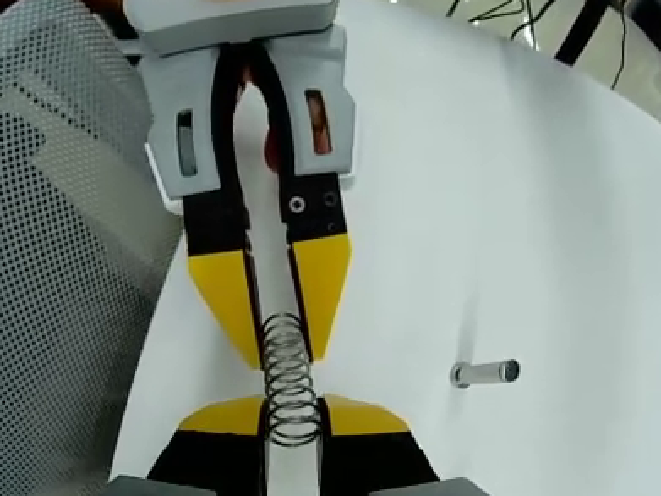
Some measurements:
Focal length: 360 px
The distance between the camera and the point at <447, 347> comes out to 212 mm.
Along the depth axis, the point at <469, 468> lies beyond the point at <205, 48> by 68 mm.
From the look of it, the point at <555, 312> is 228 mm from the camera.
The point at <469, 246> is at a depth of 240 mm.
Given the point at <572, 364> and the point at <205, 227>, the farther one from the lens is the point at <572, 364>.
